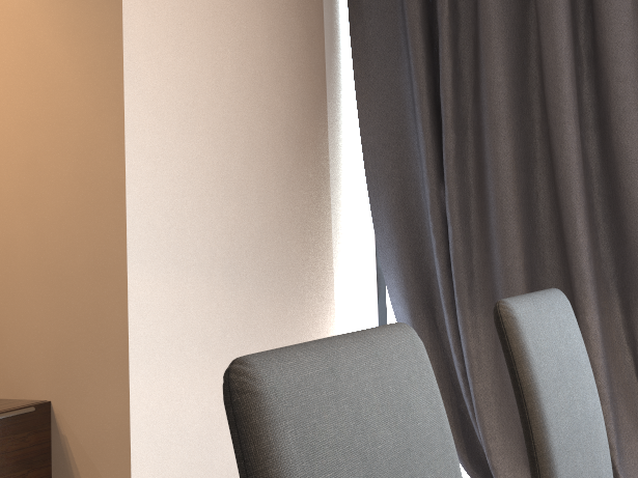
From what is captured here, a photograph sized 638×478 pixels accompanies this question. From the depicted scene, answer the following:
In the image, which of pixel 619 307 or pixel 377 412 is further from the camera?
pixel 619 307

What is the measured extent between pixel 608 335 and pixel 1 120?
2.25 meters

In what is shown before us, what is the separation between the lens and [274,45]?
3222mm

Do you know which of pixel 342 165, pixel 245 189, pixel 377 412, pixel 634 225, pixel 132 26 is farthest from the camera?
pixel 342 165

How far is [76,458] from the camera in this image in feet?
8.14

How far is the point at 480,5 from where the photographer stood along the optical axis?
357 centimetres

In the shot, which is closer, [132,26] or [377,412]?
[377,412]

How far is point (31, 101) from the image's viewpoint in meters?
2.56

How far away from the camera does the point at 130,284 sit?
241cm

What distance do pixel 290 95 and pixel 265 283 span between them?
717 mm

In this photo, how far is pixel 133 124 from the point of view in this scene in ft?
8.02

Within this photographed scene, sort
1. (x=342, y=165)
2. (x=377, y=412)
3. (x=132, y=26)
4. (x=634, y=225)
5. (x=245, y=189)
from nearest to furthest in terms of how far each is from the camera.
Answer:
(x=377, y=412), (x=132, y=26), (x=245, y=189), (x=634, y=225), (x=342, y=165)

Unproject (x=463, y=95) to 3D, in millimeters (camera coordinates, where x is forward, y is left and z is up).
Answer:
(3678, -591, 585)

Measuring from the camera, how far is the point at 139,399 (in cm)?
244

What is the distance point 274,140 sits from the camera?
3195 mm

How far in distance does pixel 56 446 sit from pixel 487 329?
5.61 feet

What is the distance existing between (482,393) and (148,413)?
1490mm

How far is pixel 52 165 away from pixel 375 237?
1827mm

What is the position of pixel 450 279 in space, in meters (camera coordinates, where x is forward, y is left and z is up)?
(3.68, -0.53, -0.16)

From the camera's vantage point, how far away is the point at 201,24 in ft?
9.11

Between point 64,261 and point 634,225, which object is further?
point 634,225

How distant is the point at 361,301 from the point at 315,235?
52 centimetres

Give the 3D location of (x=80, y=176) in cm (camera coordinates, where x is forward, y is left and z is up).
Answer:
(248, 63, 17)
